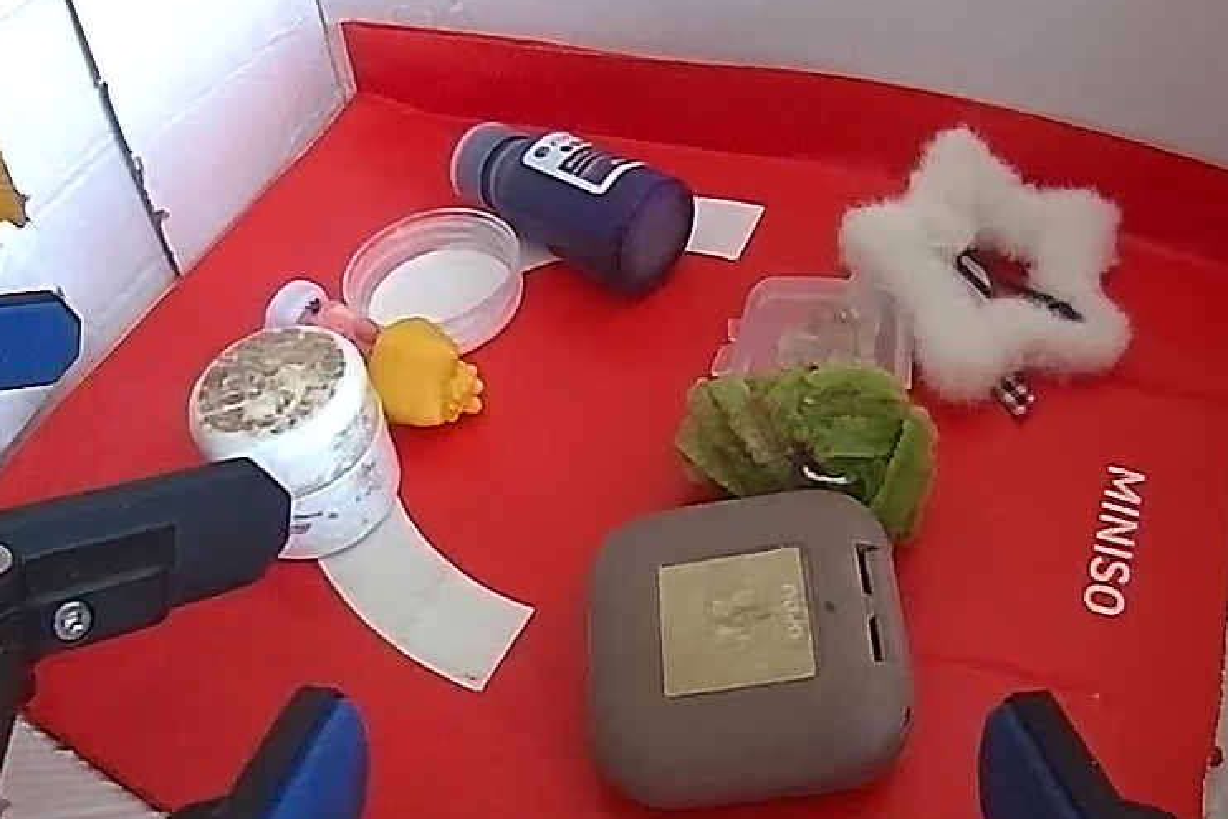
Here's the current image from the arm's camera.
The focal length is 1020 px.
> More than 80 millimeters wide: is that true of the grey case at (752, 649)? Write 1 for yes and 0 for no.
0
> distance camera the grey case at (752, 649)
About 5.8 inches from the camera.
